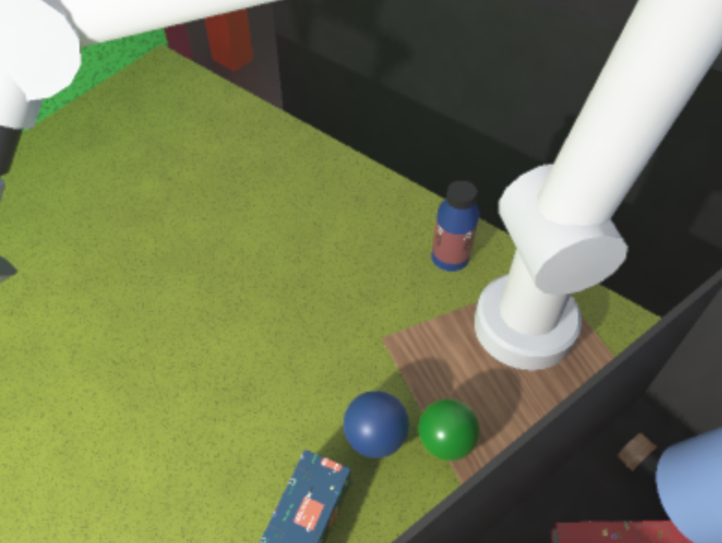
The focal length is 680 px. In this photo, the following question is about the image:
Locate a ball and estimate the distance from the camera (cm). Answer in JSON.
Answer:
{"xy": [375, 423], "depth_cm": 62.3}

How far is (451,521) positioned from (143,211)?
57.3 cm

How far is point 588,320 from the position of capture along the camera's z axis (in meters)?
0.76

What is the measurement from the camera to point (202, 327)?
75.1 cm

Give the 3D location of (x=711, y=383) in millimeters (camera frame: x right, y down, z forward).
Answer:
(299, 95, 619)

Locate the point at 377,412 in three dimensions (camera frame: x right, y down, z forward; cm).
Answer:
(1.4, 12.8, 62.7)

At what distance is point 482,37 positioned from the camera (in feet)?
3.34

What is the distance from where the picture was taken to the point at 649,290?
113.8cm

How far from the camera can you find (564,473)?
65.7 centimetres

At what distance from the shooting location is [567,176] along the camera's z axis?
1.815 ft

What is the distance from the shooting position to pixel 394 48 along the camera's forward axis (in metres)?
1.14

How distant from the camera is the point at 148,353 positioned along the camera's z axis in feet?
2.40
